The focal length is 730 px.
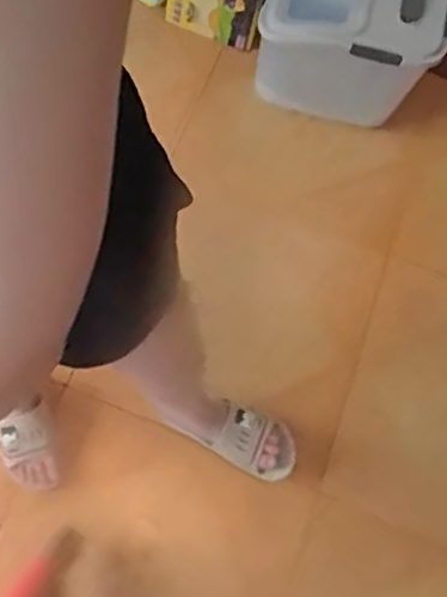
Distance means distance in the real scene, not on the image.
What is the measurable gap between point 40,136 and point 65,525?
115.1 cm

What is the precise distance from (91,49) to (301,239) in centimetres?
139.1

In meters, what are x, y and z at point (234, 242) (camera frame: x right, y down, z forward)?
(0.023, -0.120, 1.545)

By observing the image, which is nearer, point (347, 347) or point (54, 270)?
point (54, 270)

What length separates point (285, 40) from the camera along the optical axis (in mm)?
1348

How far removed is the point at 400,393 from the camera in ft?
4.937

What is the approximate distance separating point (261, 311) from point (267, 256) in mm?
118

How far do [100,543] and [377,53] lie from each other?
0.990 m

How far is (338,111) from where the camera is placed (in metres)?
1.529

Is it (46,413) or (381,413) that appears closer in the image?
(46,413)

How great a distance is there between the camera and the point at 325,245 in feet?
5.165

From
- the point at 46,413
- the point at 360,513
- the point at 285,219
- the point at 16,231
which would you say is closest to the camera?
the point at 16,231

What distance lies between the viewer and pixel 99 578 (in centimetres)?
128.5

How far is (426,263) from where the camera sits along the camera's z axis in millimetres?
1548

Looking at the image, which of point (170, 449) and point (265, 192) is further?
point (265, 192)

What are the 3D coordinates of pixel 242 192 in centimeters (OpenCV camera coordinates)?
(3.9, -23.0, 157.1)

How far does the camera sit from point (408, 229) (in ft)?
5.094

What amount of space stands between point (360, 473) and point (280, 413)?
7.19 inches

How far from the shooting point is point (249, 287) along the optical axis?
1537 mm

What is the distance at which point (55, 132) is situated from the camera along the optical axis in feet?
0.723

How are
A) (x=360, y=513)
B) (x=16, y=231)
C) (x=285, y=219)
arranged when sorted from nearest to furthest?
(x=16, y=231) < (x=360, y=513) < (x=285, y=219)

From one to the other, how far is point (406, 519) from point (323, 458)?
179 millimetres

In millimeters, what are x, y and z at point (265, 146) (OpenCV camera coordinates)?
(91, -329, 1574)
